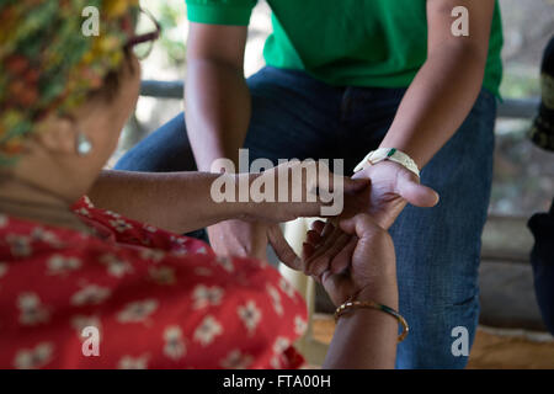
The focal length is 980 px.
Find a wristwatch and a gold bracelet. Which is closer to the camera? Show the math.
Wristwatch: pixel (388, 156), depth: about 107.3 cm
Gold bracelet: pixel (374, 307), depth: about 89.1 cm
Comparison: 89.1 < 107.3
Answer: gold bracelet
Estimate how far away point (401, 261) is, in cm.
112.1
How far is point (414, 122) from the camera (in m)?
1.102
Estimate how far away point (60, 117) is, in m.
0.744
